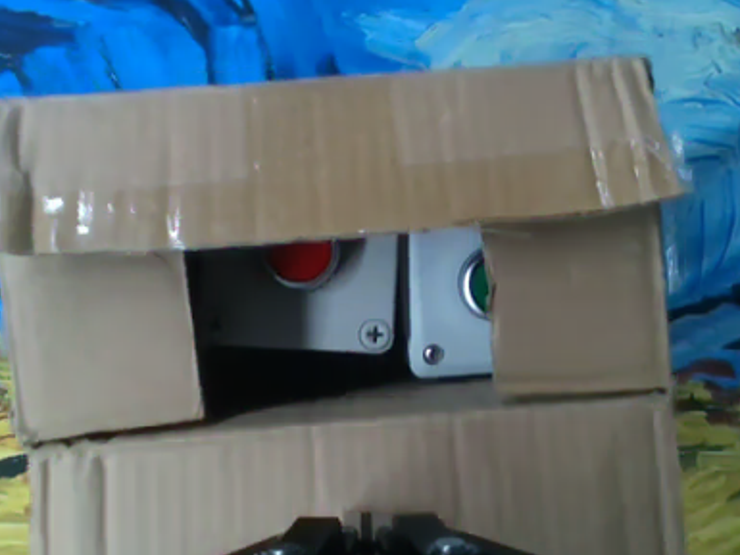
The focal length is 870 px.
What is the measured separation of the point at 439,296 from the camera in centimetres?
33.4

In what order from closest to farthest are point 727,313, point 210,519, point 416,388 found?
point 210,519, point 416,388, point 727,313

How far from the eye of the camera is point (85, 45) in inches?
16.49

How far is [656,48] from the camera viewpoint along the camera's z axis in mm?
420

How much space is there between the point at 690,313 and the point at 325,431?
22.5 cm

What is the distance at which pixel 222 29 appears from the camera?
0.42m

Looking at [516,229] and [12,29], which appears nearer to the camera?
[516,229]

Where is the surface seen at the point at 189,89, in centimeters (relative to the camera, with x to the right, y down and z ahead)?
(-5.6, -5.9, 27.3)

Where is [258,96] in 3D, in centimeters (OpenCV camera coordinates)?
(-3.5, -5.6, 27.2)

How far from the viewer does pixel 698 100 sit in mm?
418

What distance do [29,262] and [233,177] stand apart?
0.07 m

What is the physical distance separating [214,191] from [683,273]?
0.25 m

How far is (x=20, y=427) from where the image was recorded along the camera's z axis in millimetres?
265

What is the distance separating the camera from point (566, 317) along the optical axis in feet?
0.89

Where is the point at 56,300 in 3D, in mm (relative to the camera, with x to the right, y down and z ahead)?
(-95, 7, 267)

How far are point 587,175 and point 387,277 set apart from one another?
0.318 ft

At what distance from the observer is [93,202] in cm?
26.7

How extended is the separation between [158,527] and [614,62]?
200 mm

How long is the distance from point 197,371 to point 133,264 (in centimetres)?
3.8

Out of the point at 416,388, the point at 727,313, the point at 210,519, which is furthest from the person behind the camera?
the point at 727,313

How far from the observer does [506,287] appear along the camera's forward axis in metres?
0.27

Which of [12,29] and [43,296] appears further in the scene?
[12,29]
